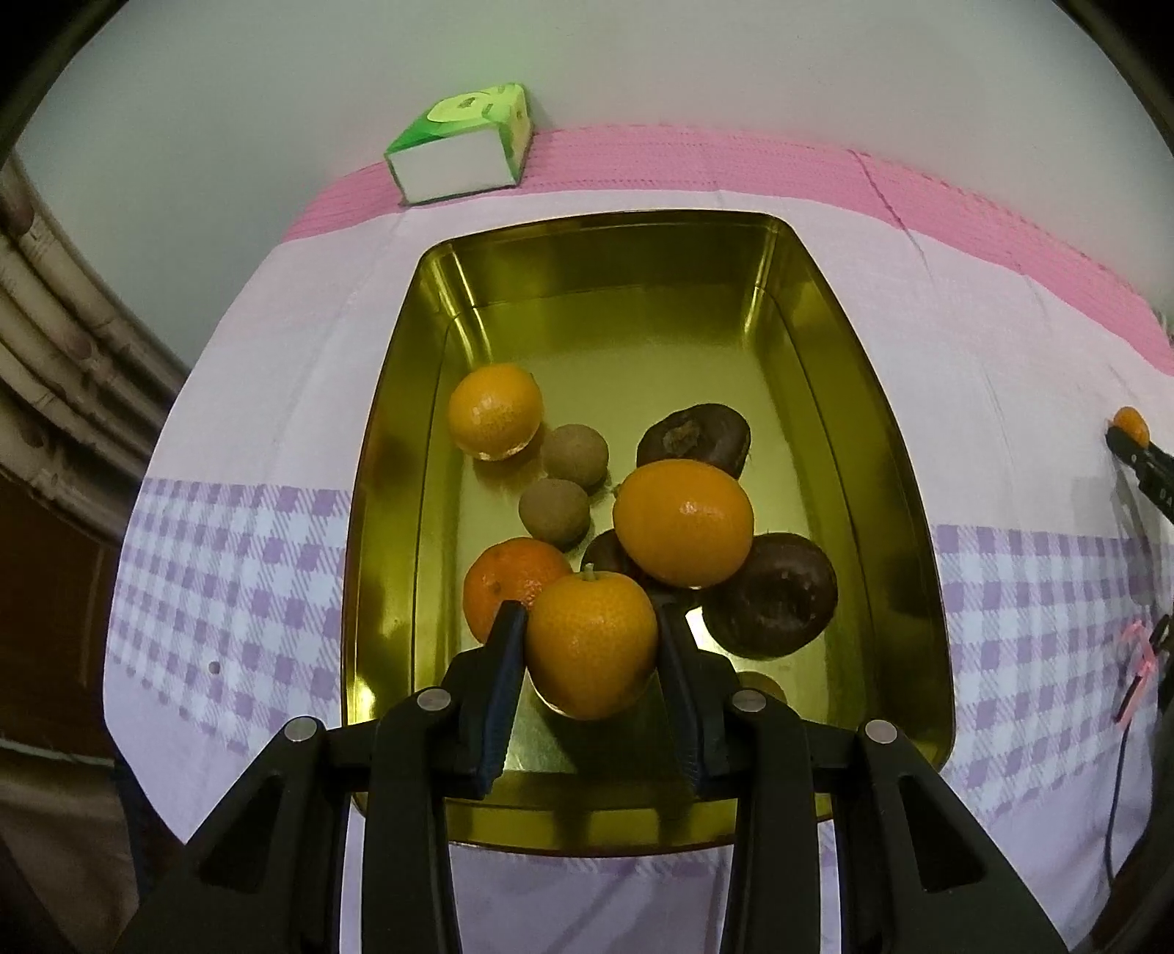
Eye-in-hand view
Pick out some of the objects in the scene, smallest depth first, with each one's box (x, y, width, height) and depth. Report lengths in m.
dark brown round fruit: [702, 533, 136, 127], 0.122 m
dark brown round fruit: [580, 529, 119, 79], 0.136 m
small brown round fruit: [737, 670, 50, 33], 0.138 m
dark brown round fruit: [636, 404, 115, 74], 0.140 m
small brown round fruit: [519, 478, 71, 72], 0.149 m
small brown round fruit: [542, 424, 67, 66], 0.156 m
gold metal tray: [343, 211, 611, 643], 0.203 m
green tissue box: [385, 83, 148, 120], 0.239 m

